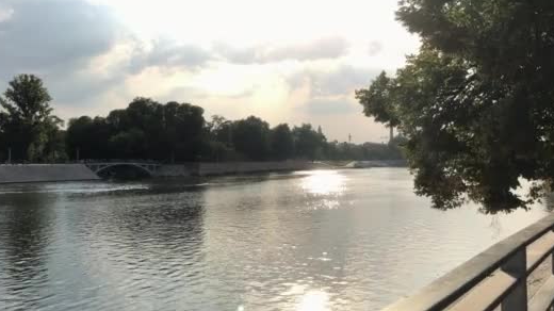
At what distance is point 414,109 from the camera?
12663 millimetres

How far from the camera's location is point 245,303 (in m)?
17.9

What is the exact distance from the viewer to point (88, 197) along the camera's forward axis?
2487 inches

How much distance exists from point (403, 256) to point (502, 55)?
55.0 feet

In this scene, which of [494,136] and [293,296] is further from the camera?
[293,296]

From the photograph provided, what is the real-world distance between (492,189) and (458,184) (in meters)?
1.85

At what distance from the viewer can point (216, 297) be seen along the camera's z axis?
727 inches

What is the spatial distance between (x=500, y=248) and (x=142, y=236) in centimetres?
2997

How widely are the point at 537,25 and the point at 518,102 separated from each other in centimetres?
131

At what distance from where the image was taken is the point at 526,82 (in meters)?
9.32

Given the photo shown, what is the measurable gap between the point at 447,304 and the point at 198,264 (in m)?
22.4

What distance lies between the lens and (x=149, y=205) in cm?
5216

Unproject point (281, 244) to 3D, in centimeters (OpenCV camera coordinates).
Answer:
(24, 441, 2848)

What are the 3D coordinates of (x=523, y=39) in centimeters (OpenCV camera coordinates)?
(384, -180, 892)

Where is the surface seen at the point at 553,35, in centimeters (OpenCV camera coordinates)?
(446, -193, 924)

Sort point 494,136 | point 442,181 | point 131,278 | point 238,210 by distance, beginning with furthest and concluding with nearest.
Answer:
1. point 238,210
2. point 131,278
3. point 442,181
4. point 494,136

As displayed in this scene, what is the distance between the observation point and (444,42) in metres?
10.6

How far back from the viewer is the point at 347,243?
28.4 m

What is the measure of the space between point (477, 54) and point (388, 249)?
18.1 meters

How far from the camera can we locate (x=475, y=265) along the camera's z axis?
9.25 feet

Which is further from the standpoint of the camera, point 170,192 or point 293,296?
point 170,192

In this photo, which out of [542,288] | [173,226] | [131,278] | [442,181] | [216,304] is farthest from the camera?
[173,226]
